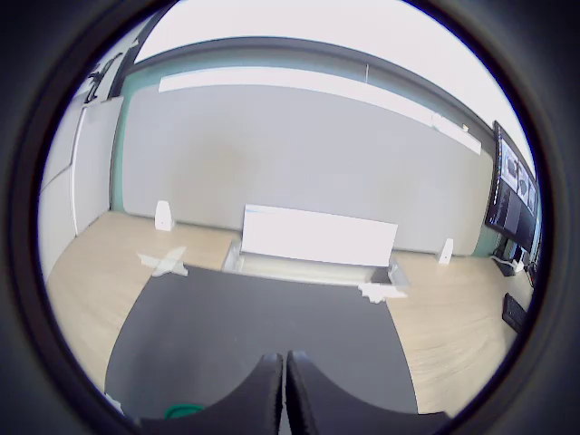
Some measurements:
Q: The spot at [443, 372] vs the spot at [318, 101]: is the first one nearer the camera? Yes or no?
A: Yes
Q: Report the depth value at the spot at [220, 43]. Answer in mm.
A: 340
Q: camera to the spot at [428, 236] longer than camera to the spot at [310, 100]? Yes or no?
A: Yes
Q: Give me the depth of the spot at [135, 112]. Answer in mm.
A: 398
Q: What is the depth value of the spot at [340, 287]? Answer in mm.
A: 419
